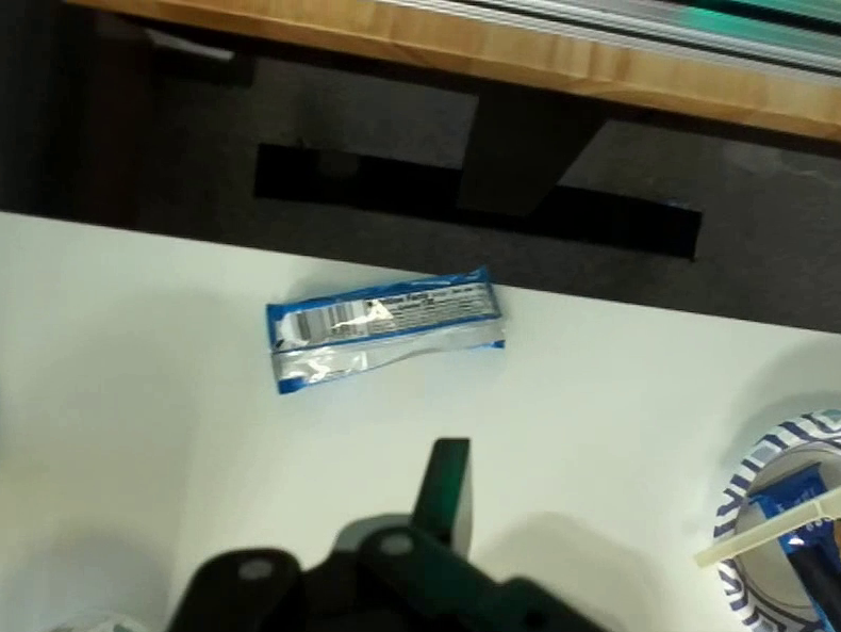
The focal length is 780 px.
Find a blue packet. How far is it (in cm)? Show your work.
Position in the image: (340, 334)
Edge pixels: (272, 349), (500, 310)
Apparent size = √((500 - 272)² + (349 - 310)²) = 231 px
True size ≈ 12.5 cm
Depth = focal length × true size / apparent size = 780 × 12.5 / 231 = 42.2 cm
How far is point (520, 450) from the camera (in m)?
0.462
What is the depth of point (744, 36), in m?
0.463
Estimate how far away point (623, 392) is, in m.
0.470
